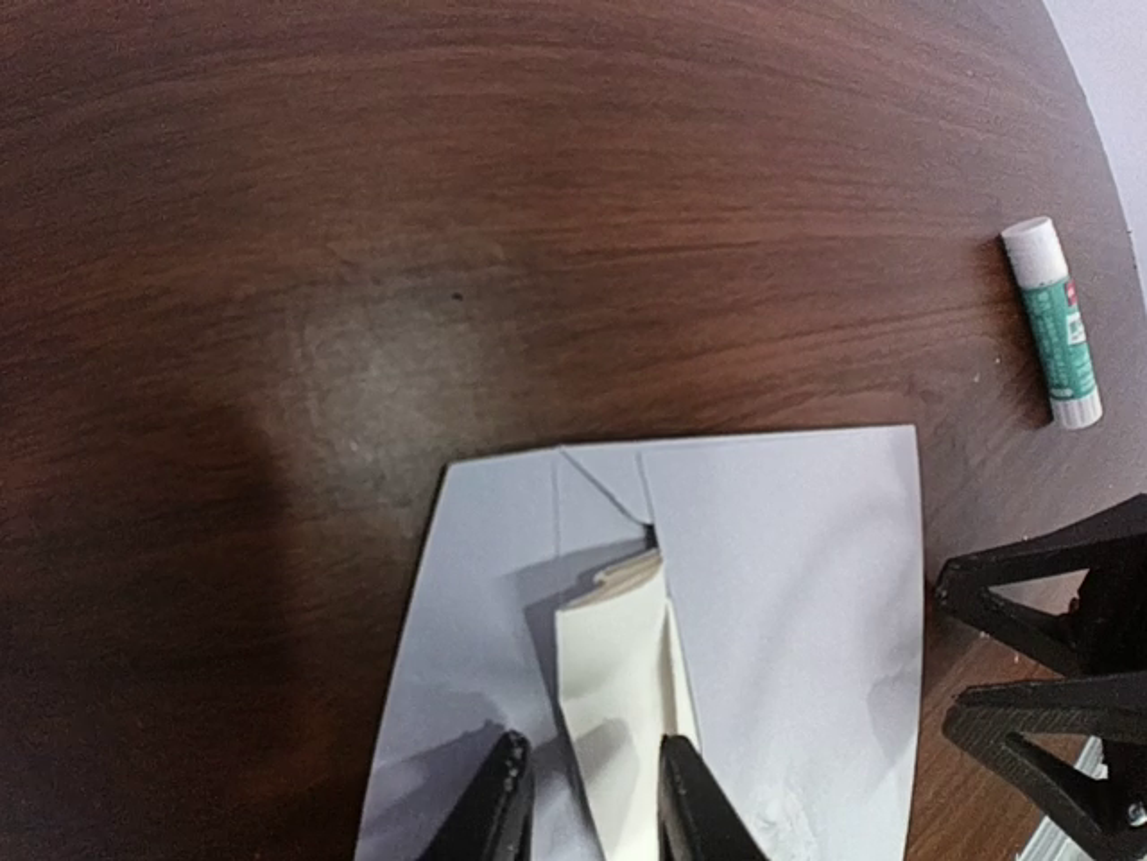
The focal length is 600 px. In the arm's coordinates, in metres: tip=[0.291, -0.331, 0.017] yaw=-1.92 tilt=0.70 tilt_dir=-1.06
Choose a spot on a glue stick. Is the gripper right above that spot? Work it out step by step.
Glue stick: at (1033, 246)
Where the gripper would land: (580, 751)
Error right in the image: about 0.189 m
Error up in the image: about 0.140 m
Image right, in the arm's axes = (cos(yaw), sin(yaw)) = (cos(-1.92), sin(-1.92)) = (-0.342, -0.940)
Image up, in the arm's axes = (-sin(yaw), cos(yaw)) = (0.940, -0.342)
Move = error right * image right + error up * image up = 0.189 * (-0.342, -0.940) + 0.140 * (0.940, -0.342) = (0.067, -0.226) m
Target = tip + move = (0.291, -0.331) + (0.067, -0.226) = (0.358, -0.557) m
Distance to move = sqrt(0.067^2 + (-0.226)^2) = 0.236 m
Lined up (within 0.02 m)? 0.236 >= 0.02, so no
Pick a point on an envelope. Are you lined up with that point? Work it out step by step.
Envelope: at (785, 533)
Where the gripper would land: (580, 751)
Error right in the image: about 0.052 m
Error up in the image: about 0.037 m
Image right, in the arm's axes = (cos(yaw), sin(yaw)) = (cos(-1.92), sin(-1.92)) = (-0.342, -0.940)
Image up, in the arm's axes = (-sin(yaw), cos(yaw)) = (0.940, -0.342)
Move = error right * image right + error up * image up = 0.052 * (-0.342, -0.940) + 0.037 * (0.940, -0.342) = (0.017, -0.062) m
Target = tip + move = (0.291, -0.331) + (0.017, -0.062) = (0.308, -0.393) m
Distance to move = sqrt(0.017^2 + (-0.062)^2) = 0.064 m
Lined up (within 0.02 m)? 0.064 >= 0.02, so no
